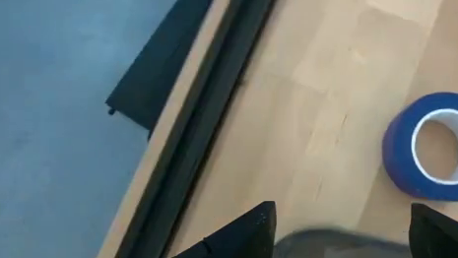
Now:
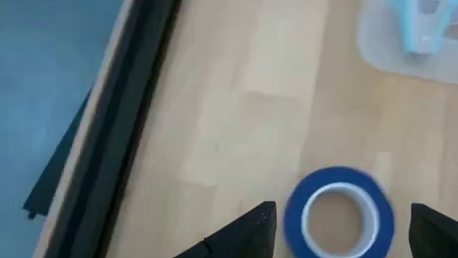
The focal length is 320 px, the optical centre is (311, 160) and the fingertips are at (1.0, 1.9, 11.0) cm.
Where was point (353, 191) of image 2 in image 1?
out of view
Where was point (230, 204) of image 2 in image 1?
[338, 112]
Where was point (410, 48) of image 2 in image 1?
out of view
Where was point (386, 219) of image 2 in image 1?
out of view
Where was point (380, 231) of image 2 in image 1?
out of view
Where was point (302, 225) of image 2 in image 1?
[412, 144]
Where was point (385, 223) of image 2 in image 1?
out of view
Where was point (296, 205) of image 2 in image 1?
[407, 124]
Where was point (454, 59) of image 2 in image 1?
out of view
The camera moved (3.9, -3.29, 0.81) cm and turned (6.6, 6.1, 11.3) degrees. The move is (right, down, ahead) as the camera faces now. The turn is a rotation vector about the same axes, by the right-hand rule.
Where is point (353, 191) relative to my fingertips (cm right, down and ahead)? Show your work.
In image 1: out of view, so can't triangulate
Depth ≈ 17.4 cm
Right of the camera = (x - centre x) · depth / focal length = (353 - 311) · 17.4 / 320 = 2.3 cm
Down from the camera = (y - centre y) · depth / focal length = (191 - 160) · 17.4 / 320 = 1.7 cm
Offset = (right, down, depth) - fingertips = (2.3, 1.7, 17.4) - (1.0, 1.9, 11.0) = (1.3, -0.2, 6.4) cm
Between the fingers? no
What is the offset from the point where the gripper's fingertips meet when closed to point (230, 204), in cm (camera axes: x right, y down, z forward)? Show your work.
In image 1: (338, 112)
Lens distortion: small
Corrected for the turn = (338, 112) rotated by (-6.6, -6.1, -11.3) degrees = (298, 148)
Disparity in x = 298 - 230 = 68 px
Pixels from centre = 298 - 311 = -13 px
Depth = (focal length · move right - pixels from centre · move ahead) / disparity = (320 · 3.9 - (-13) · 0.81) / 68 = (1248 - (-10.53)) / 68 = 1258.53 / 68 = 18.5 cm
Right of the camera = (x - centre x) · depth / focal length = (230 - 311) · 18.5 / 320 = -4.7 cm
Down from the camera = (y - centre y) · depth / focal length = (204 - 160) · 18.5 / 320 = 2.5 cm
Offset = (right, down, depth) - fingertips = (-4.7, 2.5, 18.5) - (1.0, 1.9, 11.0) = (-5.7, 0.6, 7.5) cm
Between the fingers? no
